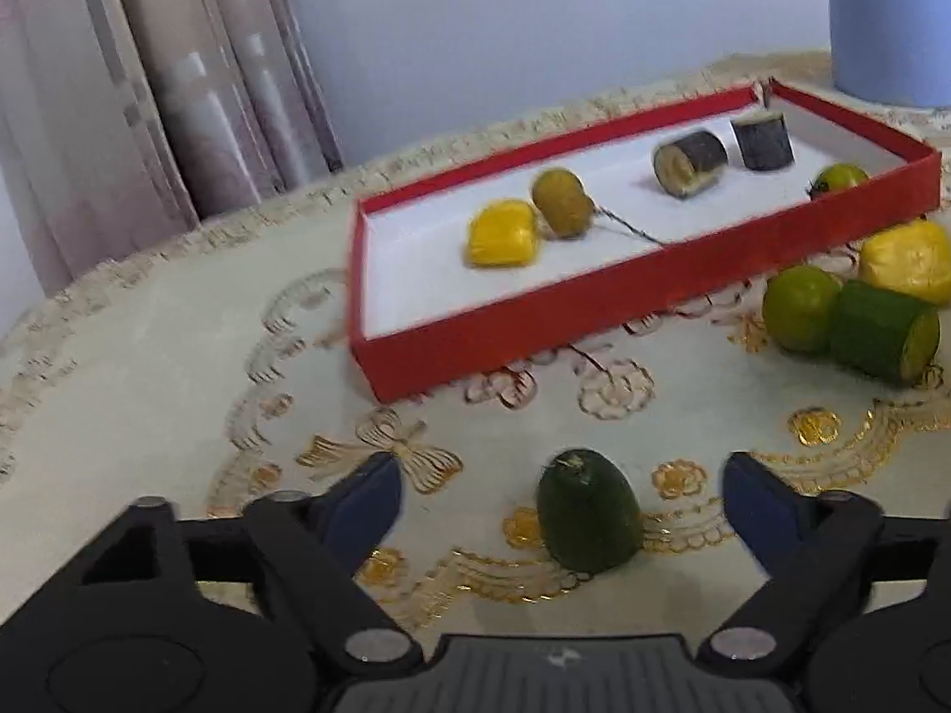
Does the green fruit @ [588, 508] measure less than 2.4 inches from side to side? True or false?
True.
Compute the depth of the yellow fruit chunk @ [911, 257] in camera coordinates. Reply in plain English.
The camera is 9.4 inches from the yellow fruit chunk @ [911, 257].
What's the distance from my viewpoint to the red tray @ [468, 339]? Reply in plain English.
About 10.2 inches from the camera.
